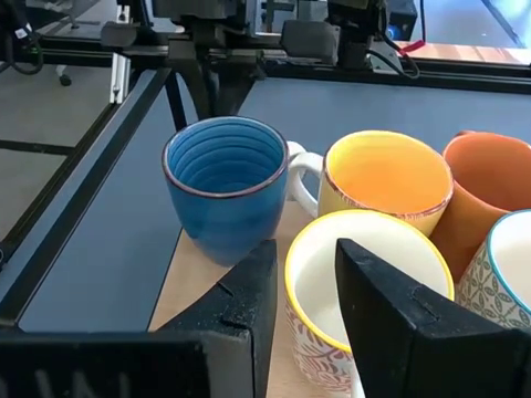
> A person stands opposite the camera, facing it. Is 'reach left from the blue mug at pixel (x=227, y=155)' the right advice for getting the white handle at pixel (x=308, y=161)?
yes
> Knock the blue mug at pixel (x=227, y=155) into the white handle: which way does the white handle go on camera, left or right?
right
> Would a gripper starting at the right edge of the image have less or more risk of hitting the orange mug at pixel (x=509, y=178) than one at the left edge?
more
